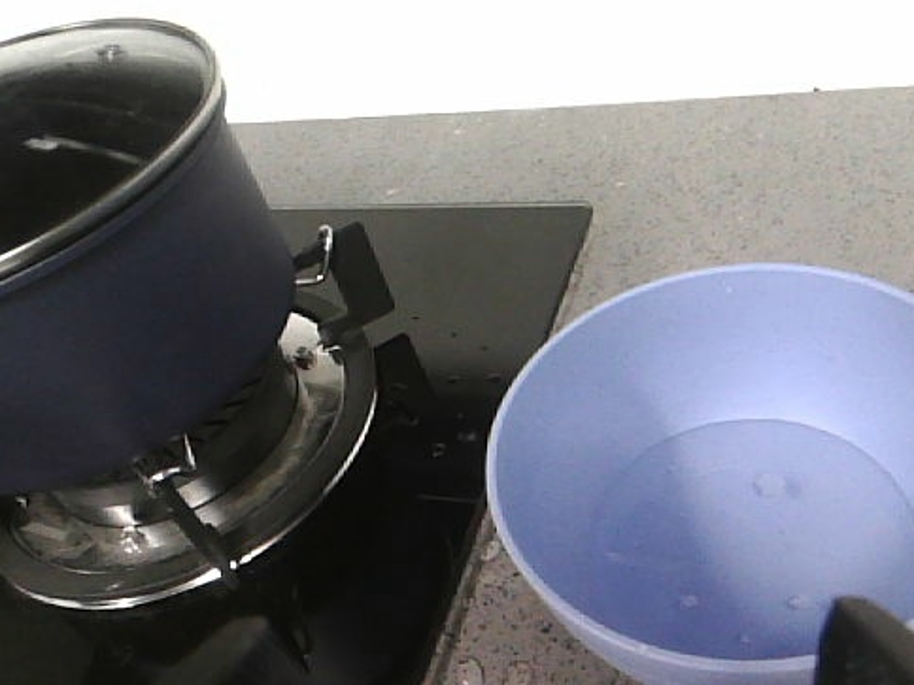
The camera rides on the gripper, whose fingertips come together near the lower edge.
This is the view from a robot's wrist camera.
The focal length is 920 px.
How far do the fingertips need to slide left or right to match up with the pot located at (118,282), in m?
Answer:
0.125 m to the left
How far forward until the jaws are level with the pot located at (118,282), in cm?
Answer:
17.4 cm
